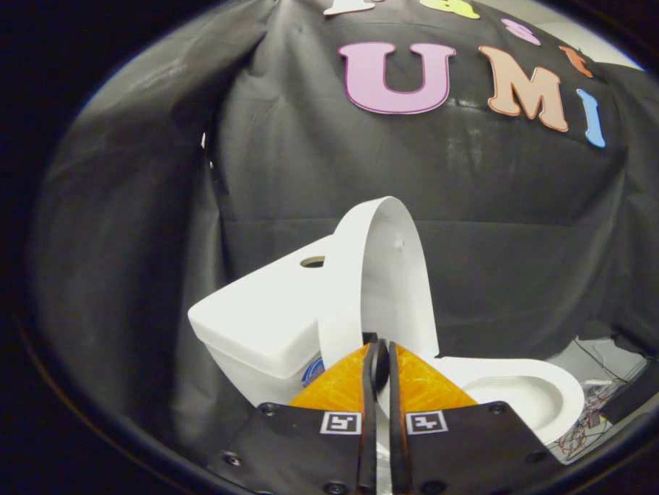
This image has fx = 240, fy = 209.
Work out whether the spot at pixel [297, 244] or the white tank at [259, 316] is the more distant one. Reply in plain English. The spot at pixel [297, 244].
From this vantage point, how far off is the spot at pixel [255, 312]? A rough figure will do. Reply in plain English. Maybe 7 inches.
Who's closer to the camera, the spot at pixel [271, 329] or the spot at pixel [214, 280]? Reply in plain English. I'd say the spot at pixel [271, 329].
At what distance from the camera does the spot at pixel [569, 298] appear? A rough figure will do. Reply in plain English. The camera is 21 inches from the spot at pixel [569, 298].
Depth estimate for the spot at pixel [582, 282], please. A rough figure will do. Reply in plain English. That's 20 inches.
